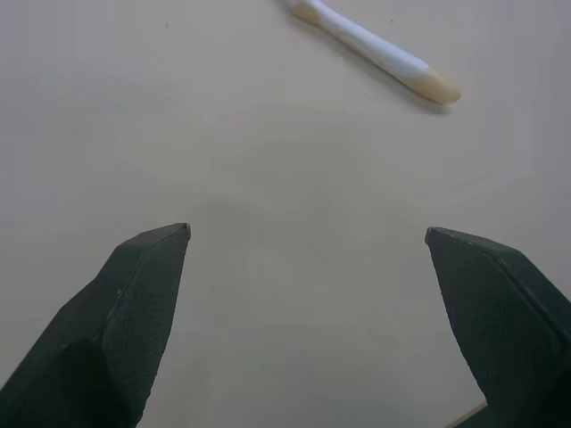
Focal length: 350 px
Which sits in front relative to the camera, point (x=461, y=112) or point (x=107, y=284)?
Point (x=107, y=284)

Is point (x=494, y=311) nearer the camera than point (x=278, y=19), or is it the reverse?
Point (x=494, y=311)

Tell me how far into the scene point (x=475, y=325) sits, measured from the camera.
7 centimeters

Give me the range from the camera to point (x=481, y=289).
7 centimeters

how about point (x=497, y=249), is it farther than 4.4 centimeters from the camera
(yes/no)
Yes

